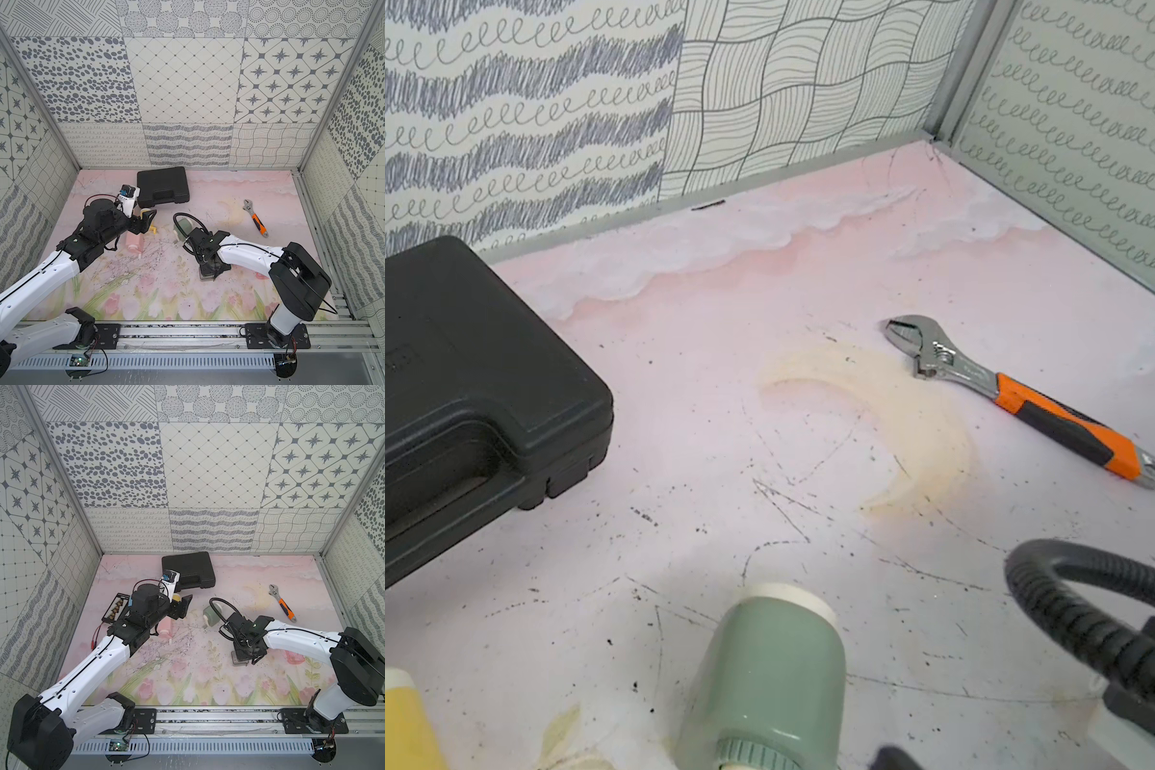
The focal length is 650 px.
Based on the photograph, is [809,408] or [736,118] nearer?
[809,408]

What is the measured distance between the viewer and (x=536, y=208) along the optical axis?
54.6 cm

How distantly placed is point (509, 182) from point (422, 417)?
0.268 meters

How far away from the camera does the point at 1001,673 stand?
39.1 centimetres

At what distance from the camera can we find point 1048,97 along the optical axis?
2.610 ft

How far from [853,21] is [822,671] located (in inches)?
23.16

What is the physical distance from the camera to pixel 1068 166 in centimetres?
80.5

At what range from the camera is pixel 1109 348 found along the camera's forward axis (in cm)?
61.7

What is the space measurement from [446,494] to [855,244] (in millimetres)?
428

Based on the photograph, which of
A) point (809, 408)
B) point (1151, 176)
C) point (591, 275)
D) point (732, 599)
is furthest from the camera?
point (1151, 176)

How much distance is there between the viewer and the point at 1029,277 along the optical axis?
66.2cm

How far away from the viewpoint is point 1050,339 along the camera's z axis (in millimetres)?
607

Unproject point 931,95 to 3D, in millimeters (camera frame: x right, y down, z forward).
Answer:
(170, -308, 835)

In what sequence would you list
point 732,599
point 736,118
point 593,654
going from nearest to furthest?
point 593,654, point 732,599, point 736,118

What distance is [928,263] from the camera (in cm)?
64.3

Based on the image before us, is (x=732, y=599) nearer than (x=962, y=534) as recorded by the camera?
Yes

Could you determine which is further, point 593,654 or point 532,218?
point 532,218

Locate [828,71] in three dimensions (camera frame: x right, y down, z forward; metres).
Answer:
(0.047, -0.287, 0.690)

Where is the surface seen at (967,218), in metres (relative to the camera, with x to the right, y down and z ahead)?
(0.178, -0.148, 0.709)

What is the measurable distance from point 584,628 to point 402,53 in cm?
37.0

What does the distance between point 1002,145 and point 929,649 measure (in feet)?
2.046

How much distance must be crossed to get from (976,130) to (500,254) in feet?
1.945

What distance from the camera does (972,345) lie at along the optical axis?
578 mm
